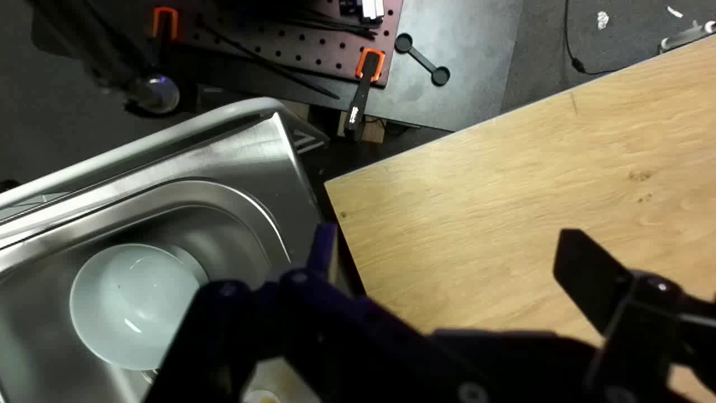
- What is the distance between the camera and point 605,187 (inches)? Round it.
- Depth: 19 inches.
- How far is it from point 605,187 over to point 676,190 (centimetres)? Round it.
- That's roughly 8 centimetres.
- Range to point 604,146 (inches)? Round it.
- 19 inches or so.
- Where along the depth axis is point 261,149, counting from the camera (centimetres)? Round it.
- 46 centimetres from the camera.
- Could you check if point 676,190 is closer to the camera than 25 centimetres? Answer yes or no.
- no
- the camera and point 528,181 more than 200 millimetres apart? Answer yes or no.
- yes
